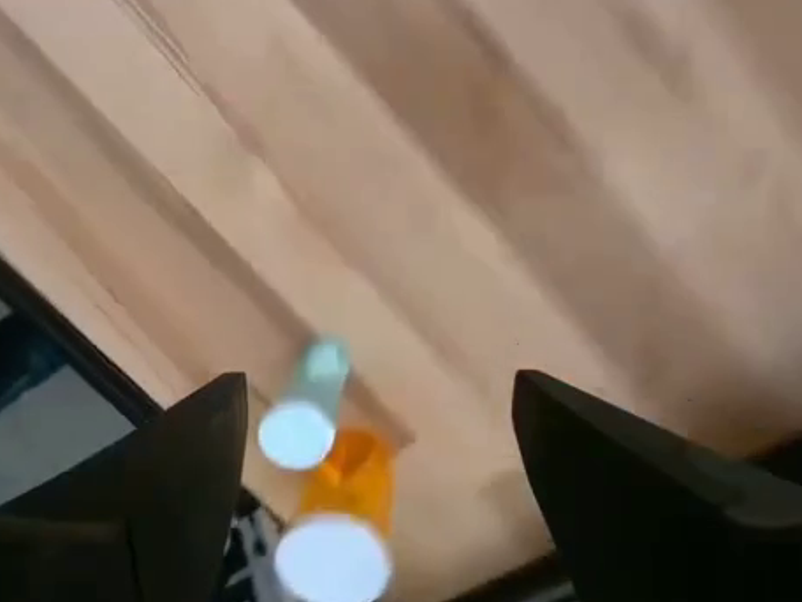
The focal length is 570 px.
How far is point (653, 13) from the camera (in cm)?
18.5
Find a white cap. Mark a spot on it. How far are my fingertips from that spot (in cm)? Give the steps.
Where the fingertips would meet: pixel (389, 392), depth ~ 10.9 cm
White cap: pixel (331, 551), depth ~ 22.1 cm
Forward = object depth - fingertip depth = 22.1 - 10.9 = 11.2 cm
Right of the fingertips ~ -1.1 cm
Down from the fingertips ~ 8.2 cm
Distance = sqrt(forward**2 + right**2 + down**2) = sqrt(11.2**2 + (-1.1)**2 + 8.2**2) = 13.9 cm
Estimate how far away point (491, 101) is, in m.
0.206
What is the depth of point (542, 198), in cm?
21.5
